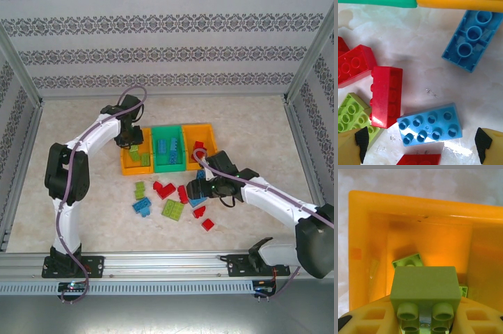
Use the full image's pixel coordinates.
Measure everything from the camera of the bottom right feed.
I'd like the distance from the camera to the light green rectangular brick at <425, 286>. Measure in cm.
around 7.0 cm
I'd like the distance from the camera to pixel <410, 281>. Measure in cm.
around 7.2 cm
I'd like the distance from the camera to pixel <431, 319>. Measure in cm.
around 7.4 cm
I'd like the distance from the camera to pixel <344, 261>. Measure in cm.
around 15.6 cm
I'd like the distance from the camera to pixel <350, 177>. Measure in cm.
around 14.3 cm
I'd like the distance from the camera to pixel <356, 205>. Measure in cm.
around 7.5 cm
